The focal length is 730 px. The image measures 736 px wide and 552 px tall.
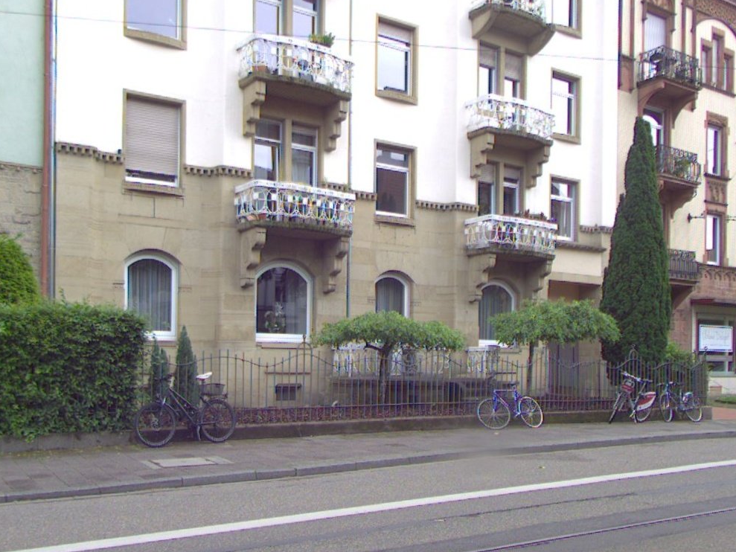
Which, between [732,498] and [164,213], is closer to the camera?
[732,498]

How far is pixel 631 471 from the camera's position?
9.84 meters

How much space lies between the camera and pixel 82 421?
10200 mm

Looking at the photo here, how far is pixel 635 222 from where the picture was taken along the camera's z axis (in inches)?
776

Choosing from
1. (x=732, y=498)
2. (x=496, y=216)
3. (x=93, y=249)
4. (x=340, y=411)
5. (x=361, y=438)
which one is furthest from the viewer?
(x=496, y=216)

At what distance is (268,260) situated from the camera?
19081 millimetres

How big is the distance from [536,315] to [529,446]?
246 inches

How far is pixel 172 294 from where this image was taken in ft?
58.3

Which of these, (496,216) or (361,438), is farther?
(496,216)

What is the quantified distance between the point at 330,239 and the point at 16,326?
10.4 m

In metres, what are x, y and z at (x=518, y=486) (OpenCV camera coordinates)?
(1.70, 2.32, 8.45)

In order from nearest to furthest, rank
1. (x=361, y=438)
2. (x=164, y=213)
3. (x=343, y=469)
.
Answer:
1. (x=343, y=469)
2. (x=361, y=438)
3. (x=164, y=213)

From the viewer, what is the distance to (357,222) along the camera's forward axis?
21.1 metres

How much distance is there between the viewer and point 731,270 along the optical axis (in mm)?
32539

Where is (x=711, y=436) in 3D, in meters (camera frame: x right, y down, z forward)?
(6.57, 3.01, 14.75)

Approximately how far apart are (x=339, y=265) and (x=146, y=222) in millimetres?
5417

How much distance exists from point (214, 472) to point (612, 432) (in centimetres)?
839

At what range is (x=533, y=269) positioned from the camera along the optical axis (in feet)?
78.8

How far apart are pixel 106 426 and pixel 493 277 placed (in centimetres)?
1591

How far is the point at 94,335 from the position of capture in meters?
10.4

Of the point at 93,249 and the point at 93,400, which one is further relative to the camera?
the point at 93,249

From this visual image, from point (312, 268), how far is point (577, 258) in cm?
1098

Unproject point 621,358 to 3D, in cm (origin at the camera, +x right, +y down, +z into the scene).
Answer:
(634, 206, 1929)
